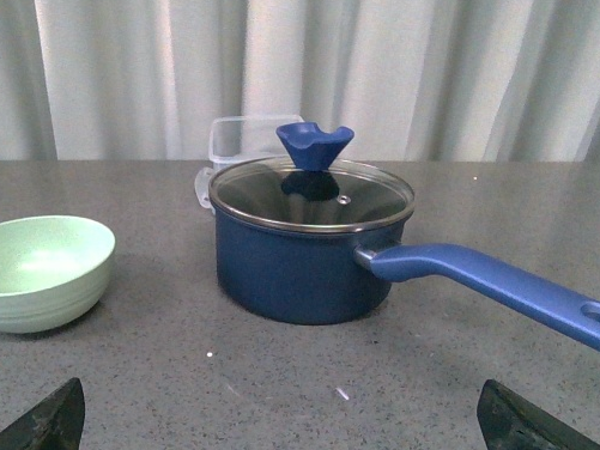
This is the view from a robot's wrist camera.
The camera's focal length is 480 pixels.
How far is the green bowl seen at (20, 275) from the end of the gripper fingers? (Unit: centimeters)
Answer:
38.6 cm
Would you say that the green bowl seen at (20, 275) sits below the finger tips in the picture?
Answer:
no
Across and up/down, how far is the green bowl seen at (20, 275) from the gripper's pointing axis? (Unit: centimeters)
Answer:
20.0 cm left, 13.8 cm down
